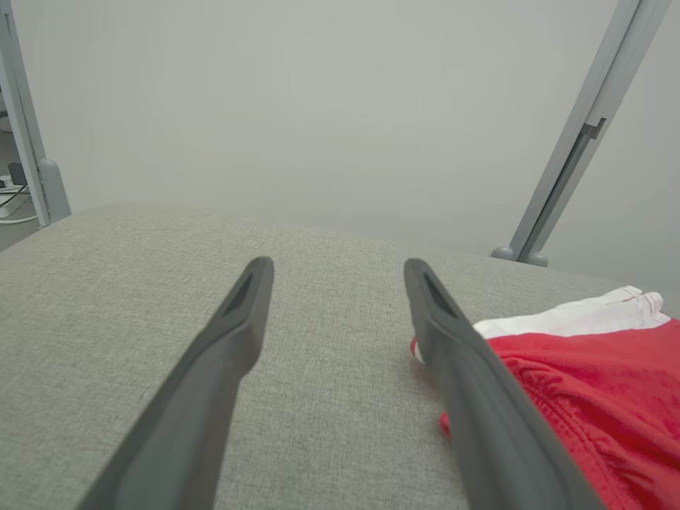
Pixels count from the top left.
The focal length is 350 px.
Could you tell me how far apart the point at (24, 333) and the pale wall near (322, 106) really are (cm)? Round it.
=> 52 cm
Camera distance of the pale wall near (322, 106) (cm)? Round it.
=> 61 cm
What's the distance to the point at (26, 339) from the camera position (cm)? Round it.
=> 22 cm
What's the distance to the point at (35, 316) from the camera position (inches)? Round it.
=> 9 in
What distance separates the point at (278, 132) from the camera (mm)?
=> 641 mm
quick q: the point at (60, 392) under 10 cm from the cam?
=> no
